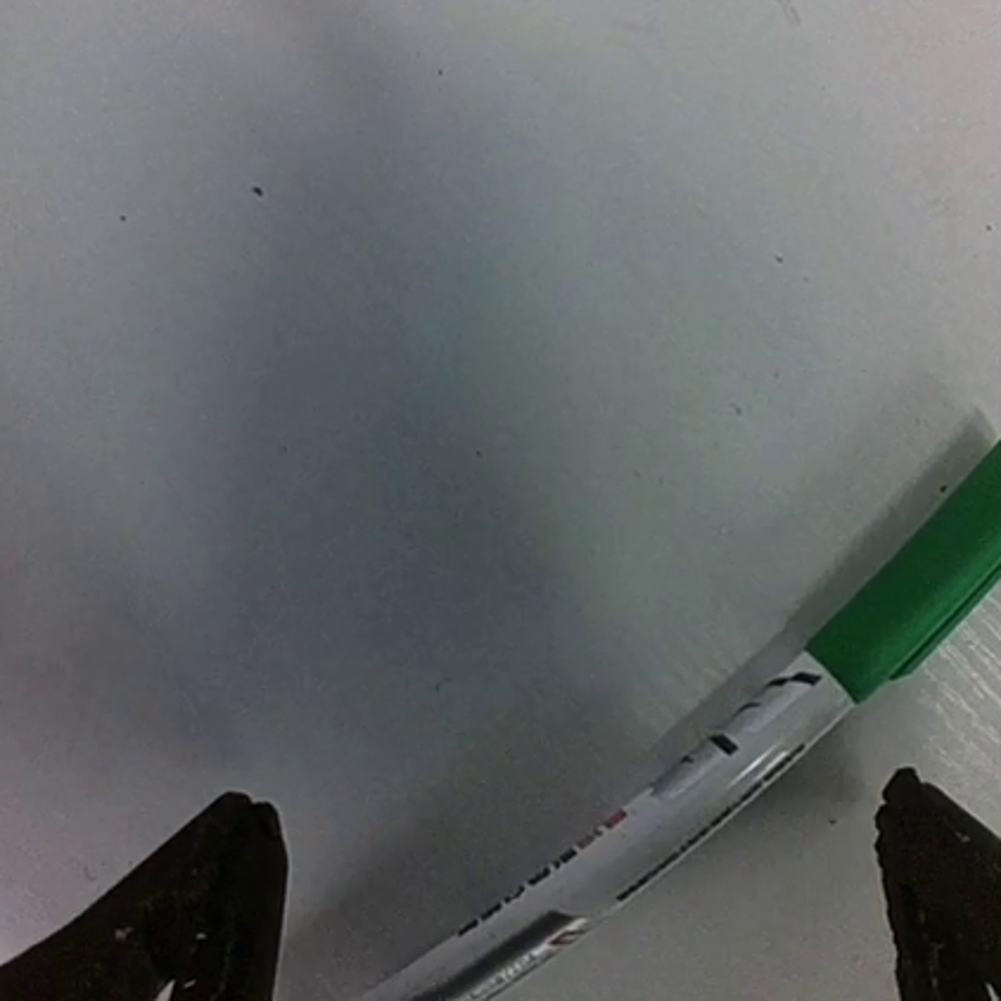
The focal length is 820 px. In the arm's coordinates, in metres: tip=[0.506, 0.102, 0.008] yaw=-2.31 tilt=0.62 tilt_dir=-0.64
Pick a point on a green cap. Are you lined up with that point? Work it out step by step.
Green cap: pixel (938, 565)
Going straight down, the gripper lands at: (593, 832)
Gap right in the picture: about 0.044 m
Gap up in the picture: about 0.035 m
Picture right, in the arm's axes = (cos(yaw), sin(yaw)) = (cos(-2.31), sin(-2.31)) = (-0.674, -0.739)
Picture up, in the arm's axes = (-sin(yaw), cos(yaw)) = (0.739, -0.674)
Move = gap right * picture right + gap up * picture up = 0.044 * (-0.674, -0.739) + 0.035 * (0.739, -0.674) = (-0.004, -0.056) m
New position = tip + move = (0.506, 0.102) + (-0.004, -0.056) = (0.502, 0.046) m
Length of the move = sqrt((-0.004)^2 + (-0.056)^2) = 0.056 m
Lined up (within 0.02 m)? 0.056 >= 0.02, so no
